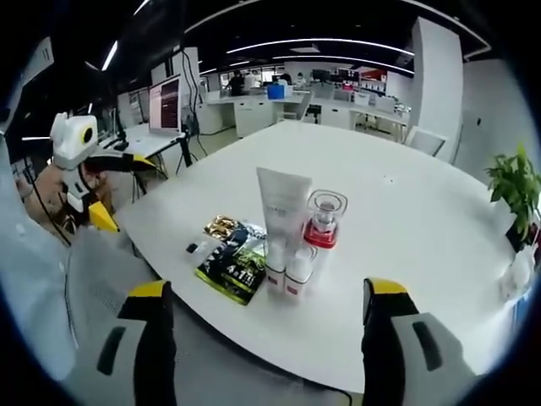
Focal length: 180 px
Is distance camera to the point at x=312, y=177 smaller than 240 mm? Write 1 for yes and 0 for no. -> 0
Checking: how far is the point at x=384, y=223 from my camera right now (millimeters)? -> around 351 mm
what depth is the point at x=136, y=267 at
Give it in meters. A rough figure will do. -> around 0.28 m
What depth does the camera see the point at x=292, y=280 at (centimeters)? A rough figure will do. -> around 19 cm
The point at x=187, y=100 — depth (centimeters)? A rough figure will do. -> around 322 cm
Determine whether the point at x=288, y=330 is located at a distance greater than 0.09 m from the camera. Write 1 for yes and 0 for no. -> 1
